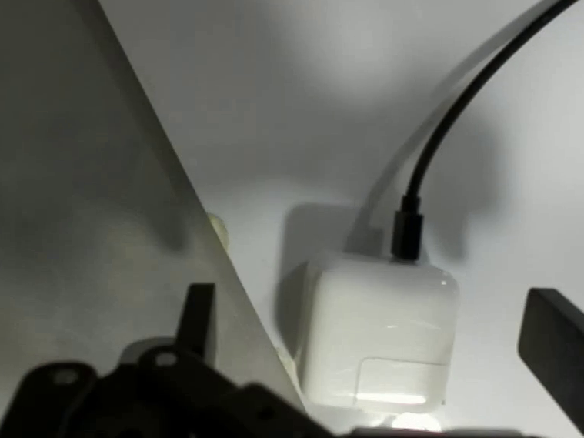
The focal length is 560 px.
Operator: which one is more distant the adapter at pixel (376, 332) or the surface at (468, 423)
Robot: That would be the surface at (468, 423).
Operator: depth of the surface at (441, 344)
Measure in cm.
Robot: It's about 16.2 cm away.
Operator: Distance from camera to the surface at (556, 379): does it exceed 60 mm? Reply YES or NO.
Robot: YES.
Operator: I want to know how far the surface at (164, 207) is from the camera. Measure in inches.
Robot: It's 7.6 in away.
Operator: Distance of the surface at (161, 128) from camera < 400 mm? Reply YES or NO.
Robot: YES.
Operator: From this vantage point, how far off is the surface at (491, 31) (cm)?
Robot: Estimated at 18.5 cm.
